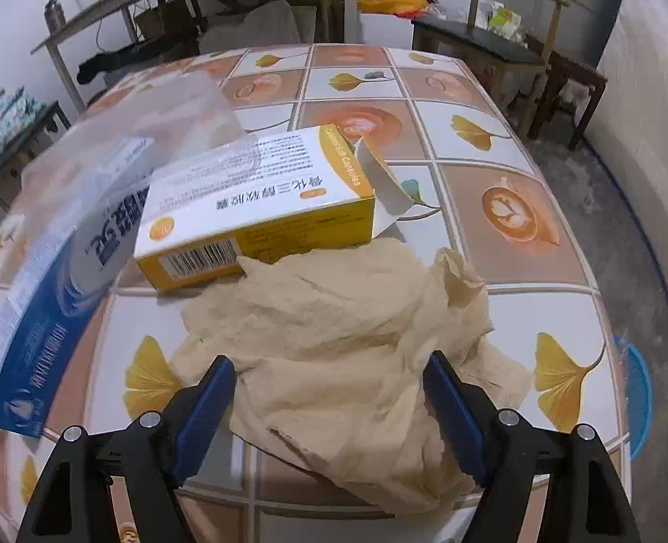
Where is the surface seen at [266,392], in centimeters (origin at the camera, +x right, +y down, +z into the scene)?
(-2.7, 4.8, 11.1)

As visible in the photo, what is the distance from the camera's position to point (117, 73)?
75.1 cm

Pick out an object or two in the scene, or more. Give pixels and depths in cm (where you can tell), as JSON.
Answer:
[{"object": "blue basket", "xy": [640, 399]}, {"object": "crumpled beige paper", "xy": [355, 330], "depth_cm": 11.7}, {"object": "long blue-and-white carton", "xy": [53, 292]}, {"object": "table", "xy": [515, 214], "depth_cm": 16.0}, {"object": "clear plastic bag", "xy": [154, 121]}, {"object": "yellow-and-white medicine box", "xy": [252, 203], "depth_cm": 12.8}]

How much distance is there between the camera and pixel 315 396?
10.9 cm

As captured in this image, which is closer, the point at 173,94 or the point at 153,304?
the point at 153,304

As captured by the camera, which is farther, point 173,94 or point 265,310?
point 173,94

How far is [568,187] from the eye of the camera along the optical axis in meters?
0.86

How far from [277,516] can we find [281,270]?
0.348 ft

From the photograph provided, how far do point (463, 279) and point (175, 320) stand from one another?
138 mm

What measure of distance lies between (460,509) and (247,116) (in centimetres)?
30.2

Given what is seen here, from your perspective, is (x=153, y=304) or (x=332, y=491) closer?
(x=332, y=491)

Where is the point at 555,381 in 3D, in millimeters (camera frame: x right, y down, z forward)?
(106, 51, 107)

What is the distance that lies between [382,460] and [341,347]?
0.157ft

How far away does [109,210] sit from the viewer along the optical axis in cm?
13.0

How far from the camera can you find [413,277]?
0.442ft

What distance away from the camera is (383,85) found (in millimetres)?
253

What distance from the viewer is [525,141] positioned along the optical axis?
3.276ft

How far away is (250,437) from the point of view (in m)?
0.10
